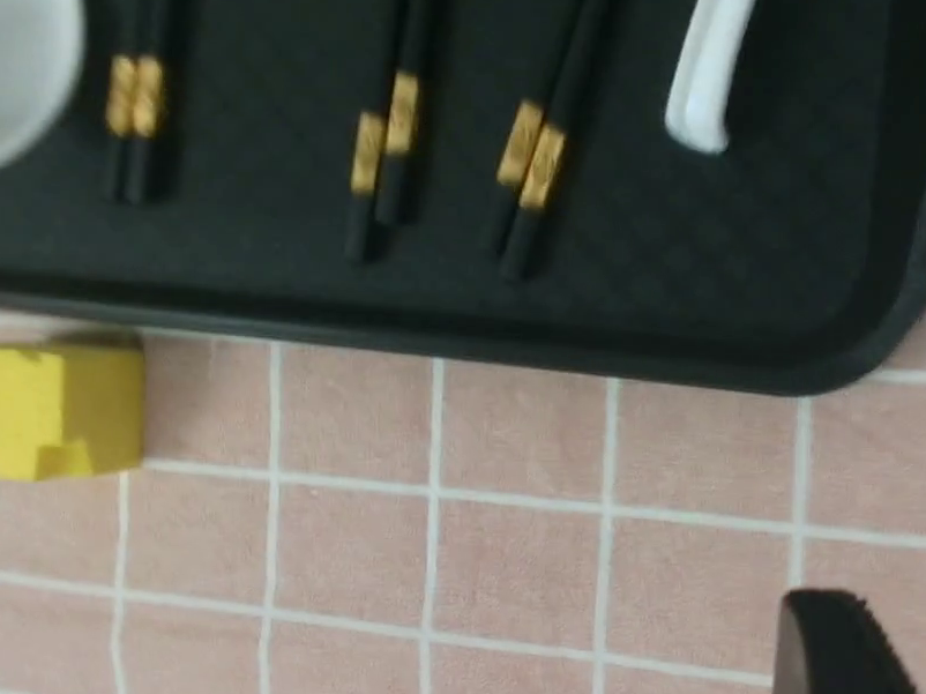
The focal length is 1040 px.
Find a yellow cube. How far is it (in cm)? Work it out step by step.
Location: (50, 398)
Edges: (47, 344), (47, 478)
Size in the image = 478 − 344 = 134 px
Real size ≈ 3.8 cm
Depth = focal length × real size / size in the image = 1040 × 3.8 / 134 = 29.5 cm
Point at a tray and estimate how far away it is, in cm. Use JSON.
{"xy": [748, 266], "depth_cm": 27.2}
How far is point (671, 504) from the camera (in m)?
0.282
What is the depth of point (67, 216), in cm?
32.4
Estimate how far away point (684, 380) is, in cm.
26.8
